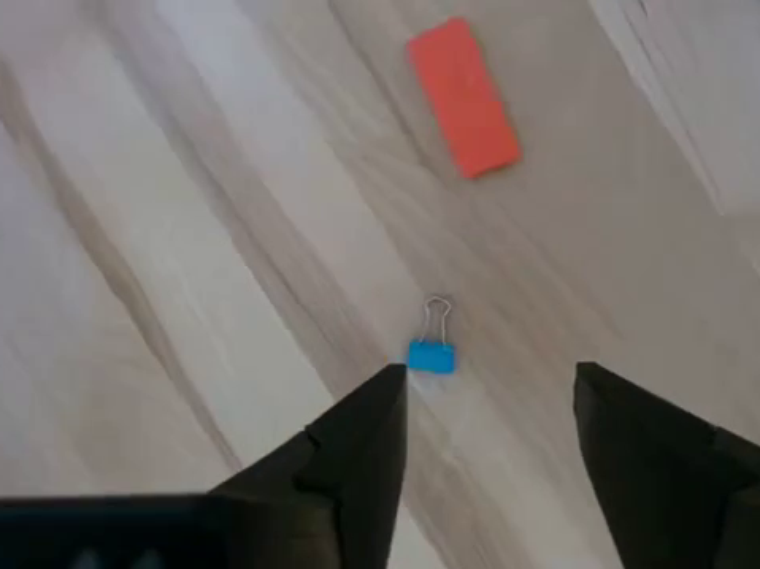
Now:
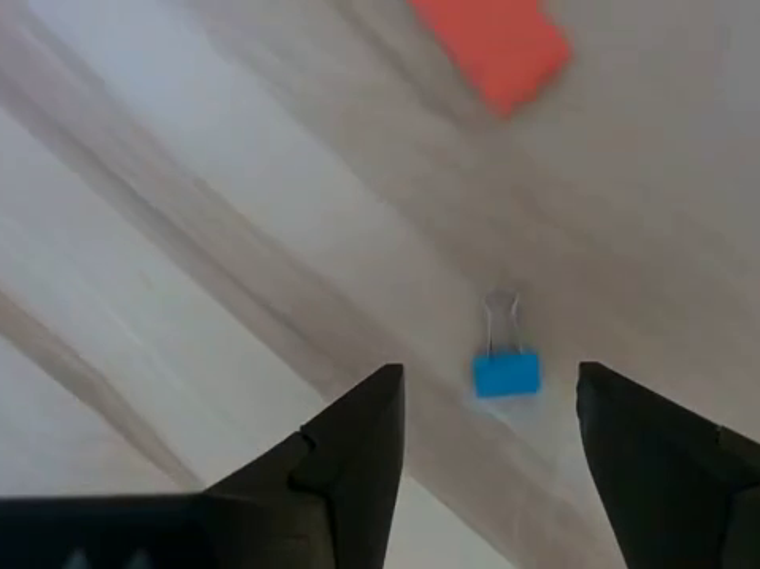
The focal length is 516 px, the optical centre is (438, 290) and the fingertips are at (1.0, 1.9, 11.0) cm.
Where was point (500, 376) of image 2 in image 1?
[425, 357]
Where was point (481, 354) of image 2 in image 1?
[416, 339]
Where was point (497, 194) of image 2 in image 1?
[454, 232]
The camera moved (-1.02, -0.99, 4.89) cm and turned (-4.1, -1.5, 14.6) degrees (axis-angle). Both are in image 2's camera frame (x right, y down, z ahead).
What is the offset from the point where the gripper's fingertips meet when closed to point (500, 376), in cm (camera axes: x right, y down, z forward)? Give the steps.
Match in image 1: (425, 357)
Lens distortion: small
With the camera's turn undone = (425, 357) rotated by (4.1, 1.5, -14.6) degrees = (451, 320)
Parallax in y = 320 - 376 = -56 px
Pixels from centre = 320 - 290 = 30 px
Depth = (focal length * move down - pixels from centre * move ahead) / parallax = (516 * (-0.99) - 30 * 4.89) / (-56) = (-510.84 - 146.7) / (-56) = -657.54 / (-56) = 11.7 cm
Right of the camera = (x - centre x) * depth / focal length = (500 - 438) * 11.7 / 516 = 1.4 cm
Down from the camera = (y - centre y) * depth / focal length = (376 - 290) * 11.7 / 516 = 1.9 cm
Offset = (right, down, depth) - fingertips = (1.4, 1.9, 11.7) - (1.0, 1.9, 11.0) = (0.4, 0.0, 0.7) cm
Between the fingers? maybe
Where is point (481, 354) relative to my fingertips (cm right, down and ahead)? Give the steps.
Match in image 1: (416, 339)
Lens distortion: small
With the camera's turn undone = (416, 339) rotated by (4.1, 1.5, -14.6) degrees = (438, 305)
Parallax in y = 305 - 354 = -49 px
Pixels from centre = 305 - 290 = 15 px
Depth = (focal length * move down - pixels from centre * move ahead) / parallax = (516 * (-0.99) - 15 * 4.89) / (-49) = (-510.84 - 73.35) / (-49) = -584.19 / (-49) = 11.9 cm
Right of the camera = (x - centre x) * depth / focal length = (481 - 438) * 11.9 / 516 = 1.0 cm
Down from the camera = (y - centre y) * depth / focal length = (354 - 290) * 11.9 / 516 = 1.5 cm
Offset = (right, down, depth) - fingertips = (1.0, 1.5, 11.9) - (1.0, 1.9, 11.0) = (0.0, -0.4, 0.9) cm
Between the fingers? maybe
